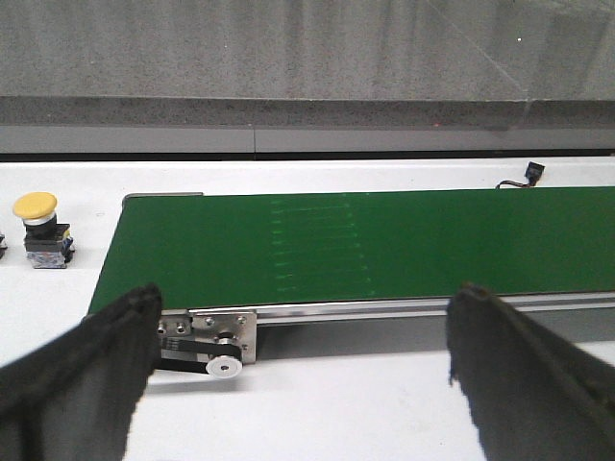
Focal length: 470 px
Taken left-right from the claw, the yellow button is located 255 millimetres to the left.
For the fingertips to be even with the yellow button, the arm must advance 333 millimetres.
